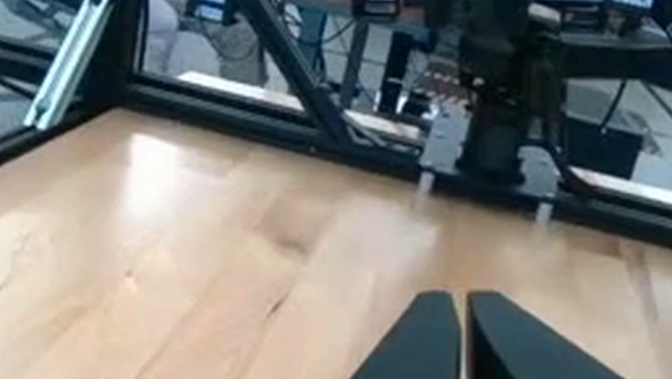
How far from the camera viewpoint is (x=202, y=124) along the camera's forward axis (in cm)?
81.0

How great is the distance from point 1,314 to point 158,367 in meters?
0.088

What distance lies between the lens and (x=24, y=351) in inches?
16.43

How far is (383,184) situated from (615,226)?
21.4 centimetres

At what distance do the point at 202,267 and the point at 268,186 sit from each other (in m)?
0.166

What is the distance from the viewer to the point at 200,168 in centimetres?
69.8

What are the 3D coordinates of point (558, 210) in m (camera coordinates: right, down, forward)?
(0.202, 0.019, 0.755)

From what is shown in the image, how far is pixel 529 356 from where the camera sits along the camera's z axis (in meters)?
0.086

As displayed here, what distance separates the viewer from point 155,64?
2.880 feet

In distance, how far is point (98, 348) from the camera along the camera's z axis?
1.413 ft

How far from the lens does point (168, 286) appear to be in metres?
0.506

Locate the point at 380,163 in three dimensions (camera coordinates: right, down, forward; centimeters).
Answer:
(4.2, -2.4, 78.3)

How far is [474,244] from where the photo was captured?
66.3 cm

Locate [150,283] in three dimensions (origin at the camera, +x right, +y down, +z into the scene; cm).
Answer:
(-10.8, 5.5, 50.5)

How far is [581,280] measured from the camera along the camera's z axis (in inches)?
25.10
